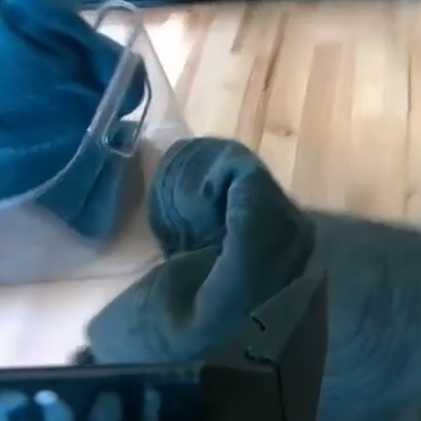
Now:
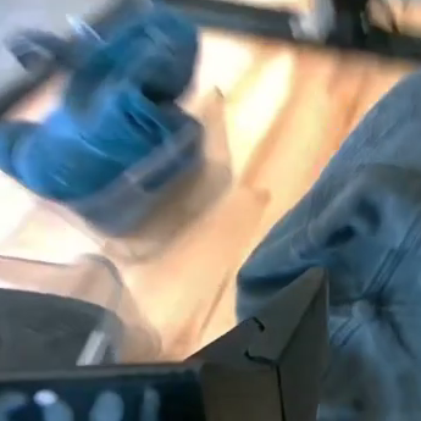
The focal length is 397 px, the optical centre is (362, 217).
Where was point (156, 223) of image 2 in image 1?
[32, 289]
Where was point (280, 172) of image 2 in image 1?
hidden
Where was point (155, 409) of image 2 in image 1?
on the gripper
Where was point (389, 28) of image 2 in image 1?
out of view
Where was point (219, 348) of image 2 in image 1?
on the gripper
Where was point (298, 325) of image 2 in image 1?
on the gripper
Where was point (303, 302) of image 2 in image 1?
on the gripper
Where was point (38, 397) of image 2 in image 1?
on the gripper
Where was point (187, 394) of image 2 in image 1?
on the gripper
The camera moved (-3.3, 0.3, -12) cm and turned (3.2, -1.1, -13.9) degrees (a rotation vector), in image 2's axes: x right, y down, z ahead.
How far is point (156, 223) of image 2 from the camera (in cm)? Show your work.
Same point in image 1: (32, 289)
Lens distortion: too large to triangulate
Depth ≈ 41.7 cm
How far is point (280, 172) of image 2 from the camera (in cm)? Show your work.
Same point in image 1: hidden, so can't triangulate
Depth ≈ 48.0 cm
